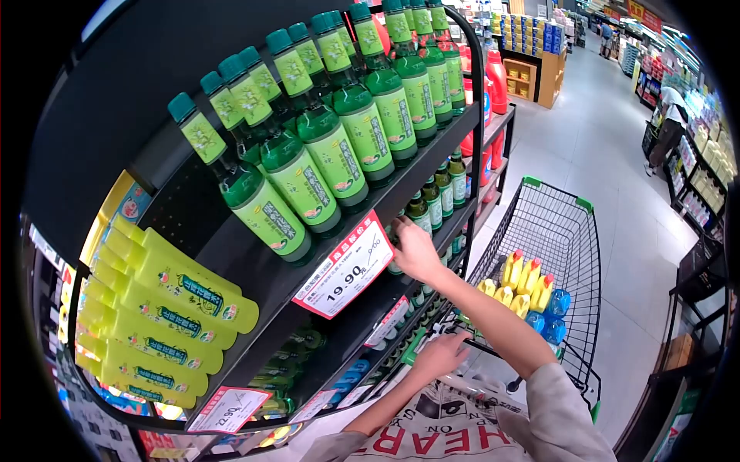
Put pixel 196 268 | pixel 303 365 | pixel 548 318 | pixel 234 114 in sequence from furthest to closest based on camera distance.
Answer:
pixel 548 318, pixel 303 365, pixel 196 268, pixel 234 114

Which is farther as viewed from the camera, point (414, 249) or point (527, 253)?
point (527, 253)

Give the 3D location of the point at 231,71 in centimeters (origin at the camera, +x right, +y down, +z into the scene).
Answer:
(-12.4, -13.4, 12.9)

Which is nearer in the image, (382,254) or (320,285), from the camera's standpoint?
(320,285)

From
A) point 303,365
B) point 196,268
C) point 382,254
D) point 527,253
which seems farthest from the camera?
point 527,253

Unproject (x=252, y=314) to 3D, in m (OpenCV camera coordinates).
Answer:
(-0.169, 0.105, 0.263)

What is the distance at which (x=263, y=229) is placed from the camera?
0.729 ft

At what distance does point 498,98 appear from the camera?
0.895m

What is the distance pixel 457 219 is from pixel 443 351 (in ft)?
1.138

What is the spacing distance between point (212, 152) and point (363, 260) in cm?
22.1

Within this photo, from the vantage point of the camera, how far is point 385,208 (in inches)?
11.84

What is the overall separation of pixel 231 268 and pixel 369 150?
28.2cm

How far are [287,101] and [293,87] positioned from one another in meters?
0.050

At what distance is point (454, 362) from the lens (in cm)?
40.1

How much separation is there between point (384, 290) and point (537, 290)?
595mm

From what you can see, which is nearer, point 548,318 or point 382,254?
point 382,254

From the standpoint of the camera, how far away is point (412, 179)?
0.321m

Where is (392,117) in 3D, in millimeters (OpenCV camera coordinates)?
(12, -149, 276)

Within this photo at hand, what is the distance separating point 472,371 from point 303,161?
53.83 inches

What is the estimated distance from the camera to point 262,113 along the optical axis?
0.560 ft

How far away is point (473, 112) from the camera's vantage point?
383mm

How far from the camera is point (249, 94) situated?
0.497ft

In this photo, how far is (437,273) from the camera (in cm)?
35.4
